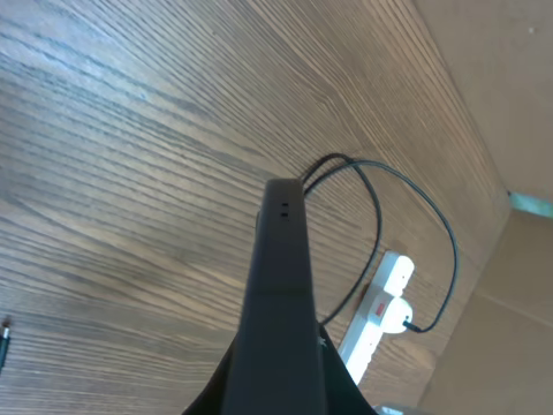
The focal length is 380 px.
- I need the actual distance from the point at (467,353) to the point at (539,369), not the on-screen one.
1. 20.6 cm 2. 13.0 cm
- 2
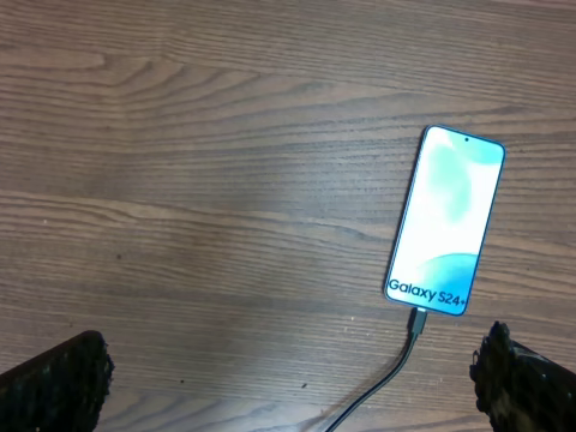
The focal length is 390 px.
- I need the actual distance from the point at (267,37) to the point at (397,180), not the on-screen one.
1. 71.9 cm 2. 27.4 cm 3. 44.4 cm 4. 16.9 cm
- 4
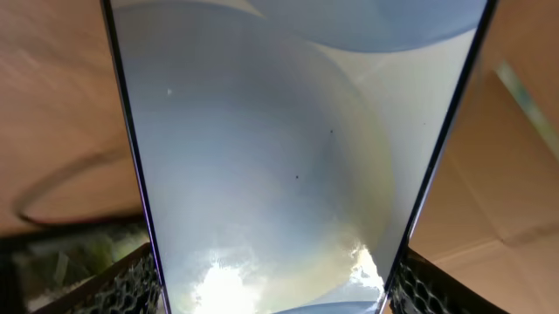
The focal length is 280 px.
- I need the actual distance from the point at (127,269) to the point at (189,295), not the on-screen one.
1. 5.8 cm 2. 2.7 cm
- 2
